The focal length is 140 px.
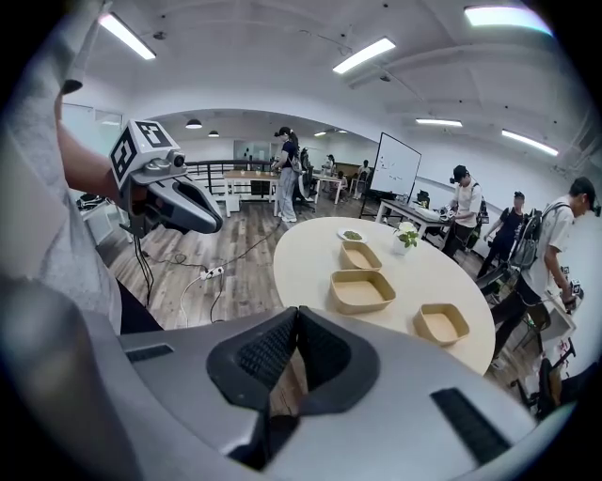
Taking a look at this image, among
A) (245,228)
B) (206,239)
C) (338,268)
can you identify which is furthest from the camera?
(245,228)

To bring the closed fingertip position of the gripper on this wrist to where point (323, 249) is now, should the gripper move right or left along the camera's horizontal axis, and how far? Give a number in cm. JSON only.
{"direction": "right", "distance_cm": 9.7}

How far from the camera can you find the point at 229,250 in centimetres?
170.6

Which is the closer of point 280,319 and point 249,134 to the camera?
point 280,319

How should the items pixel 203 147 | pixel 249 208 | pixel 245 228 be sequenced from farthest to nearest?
pixel 203 147, pixel 249 208, pixel 245 228

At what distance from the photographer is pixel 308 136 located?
4408 mm

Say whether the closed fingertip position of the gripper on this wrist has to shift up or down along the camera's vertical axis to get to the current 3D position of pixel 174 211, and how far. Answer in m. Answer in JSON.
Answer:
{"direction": "up", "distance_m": 0.086}

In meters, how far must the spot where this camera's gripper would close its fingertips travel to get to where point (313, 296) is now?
0.268

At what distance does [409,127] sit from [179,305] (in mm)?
6792

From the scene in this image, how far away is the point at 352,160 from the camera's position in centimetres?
492.9

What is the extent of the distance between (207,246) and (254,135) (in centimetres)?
397.1

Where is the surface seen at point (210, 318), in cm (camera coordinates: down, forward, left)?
(63.3, 92.9, 71.4)

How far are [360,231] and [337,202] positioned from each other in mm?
3770

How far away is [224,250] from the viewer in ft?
5.554

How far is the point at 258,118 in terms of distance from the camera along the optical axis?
11.654 ft

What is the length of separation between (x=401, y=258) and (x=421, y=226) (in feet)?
4.317

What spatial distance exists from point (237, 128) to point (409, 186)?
4.890 metres

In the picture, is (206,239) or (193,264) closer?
(193,264)

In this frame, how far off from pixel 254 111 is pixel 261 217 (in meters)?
2.626

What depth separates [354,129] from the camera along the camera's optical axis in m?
3.375

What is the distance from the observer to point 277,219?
270.0 centimetres

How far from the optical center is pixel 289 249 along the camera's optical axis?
0.532 m

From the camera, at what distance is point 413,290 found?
0.392m

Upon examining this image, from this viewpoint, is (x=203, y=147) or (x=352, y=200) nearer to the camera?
(x=203, y=147)

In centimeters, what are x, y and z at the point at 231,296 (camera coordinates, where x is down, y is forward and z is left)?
(52.1, 114.7, 61.1)

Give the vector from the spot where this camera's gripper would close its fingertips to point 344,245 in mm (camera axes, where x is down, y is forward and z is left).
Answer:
(-23, 447, -184)

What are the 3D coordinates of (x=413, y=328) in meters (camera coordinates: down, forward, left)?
(0.233, 0.272, -0.291)
